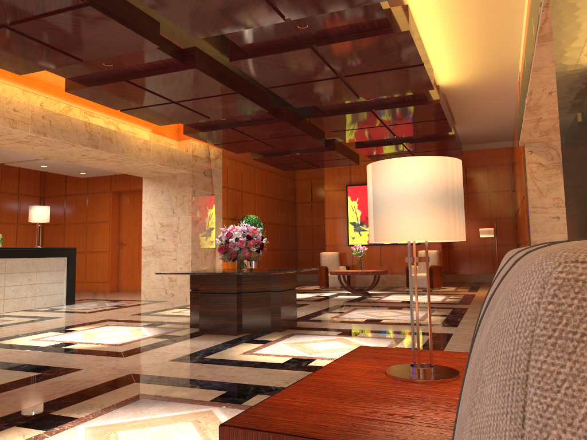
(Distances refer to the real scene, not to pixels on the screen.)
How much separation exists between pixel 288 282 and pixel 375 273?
489 centimetres

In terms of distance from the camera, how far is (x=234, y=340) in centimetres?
570

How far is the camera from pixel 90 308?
944 cm

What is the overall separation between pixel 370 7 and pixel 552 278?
5.23 metres

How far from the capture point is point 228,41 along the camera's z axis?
25.2 ft

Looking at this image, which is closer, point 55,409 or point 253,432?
point 253,432

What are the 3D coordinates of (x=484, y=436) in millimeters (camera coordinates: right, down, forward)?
(101, 125, 268)

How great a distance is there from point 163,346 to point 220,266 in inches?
261

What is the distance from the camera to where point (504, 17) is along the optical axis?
7087 mm

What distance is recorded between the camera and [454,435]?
419mm

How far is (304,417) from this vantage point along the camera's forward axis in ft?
4.32

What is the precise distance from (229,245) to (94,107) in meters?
4.24

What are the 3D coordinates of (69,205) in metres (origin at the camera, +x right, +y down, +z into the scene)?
(-6.20, 0.16, 14.07)

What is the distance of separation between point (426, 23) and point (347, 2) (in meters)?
2.93

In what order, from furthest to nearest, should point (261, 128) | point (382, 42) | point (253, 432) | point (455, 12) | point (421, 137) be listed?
point (421, 137), point (261, 128), point (455, 12), point (382, 42), point (253, 432)

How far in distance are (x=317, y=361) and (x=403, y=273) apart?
9.75 metres

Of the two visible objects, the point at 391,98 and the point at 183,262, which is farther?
the point at 183,262

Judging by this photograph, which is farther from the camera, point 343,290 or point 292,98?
point 343,290

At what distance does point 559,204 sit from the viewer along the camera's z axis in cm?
831

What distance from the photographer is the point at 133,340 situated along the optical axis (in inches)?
229

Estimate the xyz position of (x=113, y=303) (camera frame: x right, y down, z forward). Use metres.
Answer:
(-3.69, 2.12, 10.39)

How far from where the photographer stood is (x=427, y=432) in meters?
1.19

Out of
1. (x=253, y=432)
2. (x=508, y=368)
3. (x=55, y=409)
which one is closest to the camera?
(x=508, y=368)
